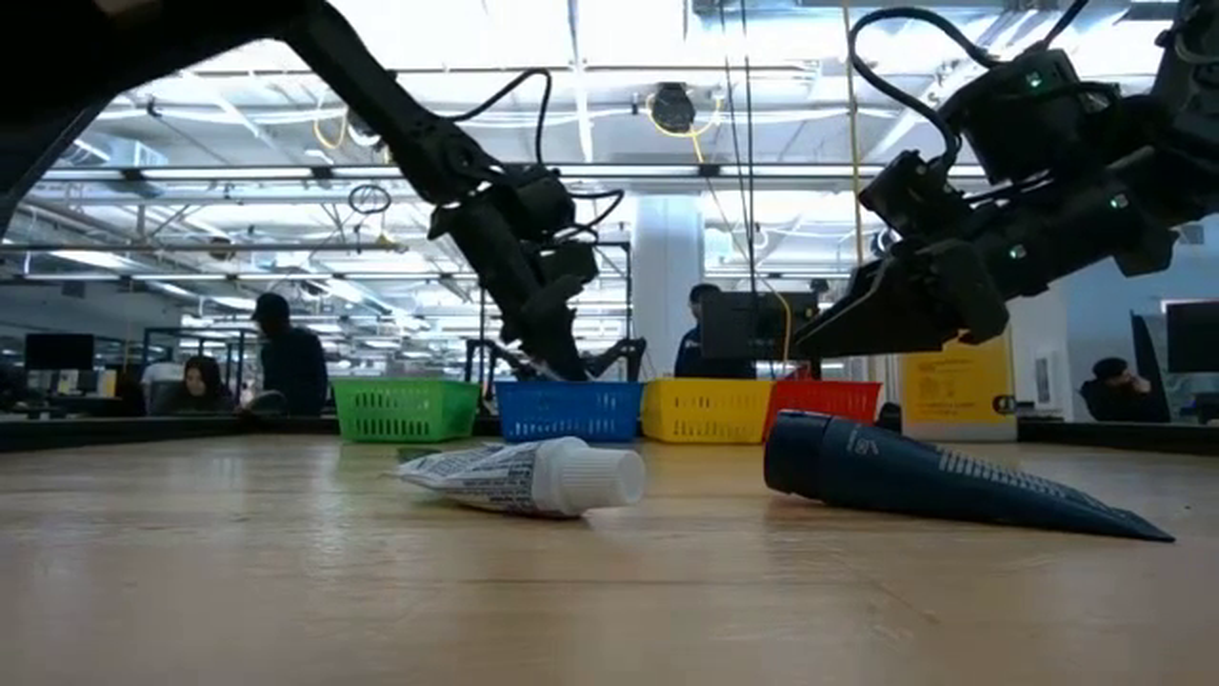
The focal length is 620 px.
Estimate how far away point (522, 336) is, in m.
0.643
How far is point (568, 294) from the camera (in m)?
0.547
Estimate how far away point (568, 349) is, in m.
0.617
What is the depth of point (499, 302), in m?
0.613
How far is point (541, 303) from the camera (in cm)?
54.0
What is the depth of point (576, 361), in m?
0.621
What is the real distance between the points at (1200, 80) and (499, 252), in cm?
51.6
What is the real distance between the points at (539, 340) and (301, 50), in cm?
32.9
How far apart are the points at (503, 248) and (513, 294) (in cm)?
4.5
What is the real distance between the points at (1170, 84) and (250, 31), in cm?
68.7
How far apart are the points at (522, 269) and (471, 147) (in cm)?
12.4
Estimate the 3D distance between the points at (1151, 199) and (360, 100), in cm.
59.2
